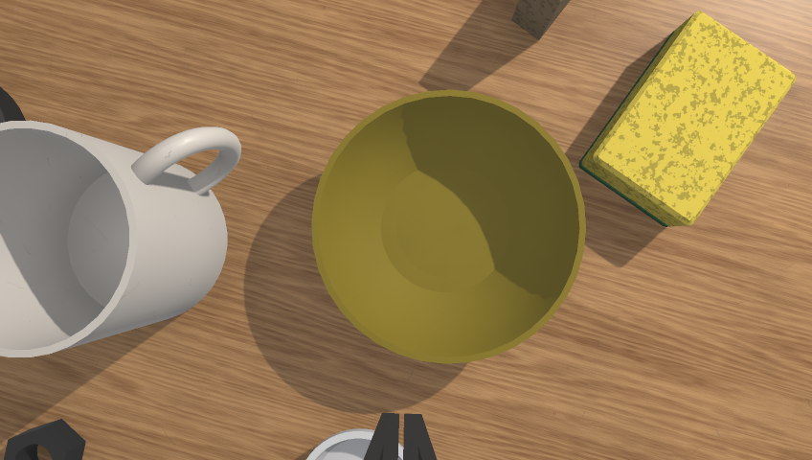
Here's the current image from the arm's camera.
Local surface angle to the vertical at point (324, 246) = 22 deg
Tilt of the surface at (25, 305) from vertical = 0 deg
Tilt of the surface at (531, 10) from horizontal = 90 deg
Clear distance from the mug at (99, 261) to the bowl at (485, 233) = 4.0 cm
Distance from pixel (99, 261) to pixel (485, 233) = 21.1 cm
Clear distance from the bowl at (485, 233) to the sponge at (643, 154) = 1.9 cm
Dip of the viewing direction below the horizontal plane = 88 deg
